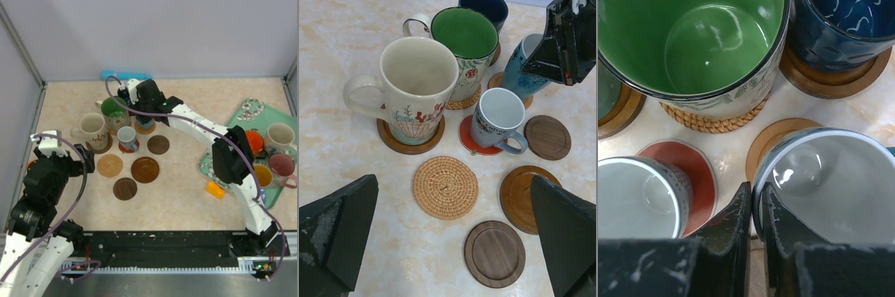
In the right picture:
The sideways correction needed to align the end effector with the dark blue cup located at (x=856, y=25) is 8.4 cm to the right.
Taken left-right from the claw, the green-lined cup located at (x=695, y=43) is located 5.7 cm to the left.
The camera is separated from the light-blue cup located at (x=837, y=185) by 18.6 cm.
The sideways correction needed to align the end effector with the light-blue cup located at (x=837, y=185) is 5.4 cm to the right.
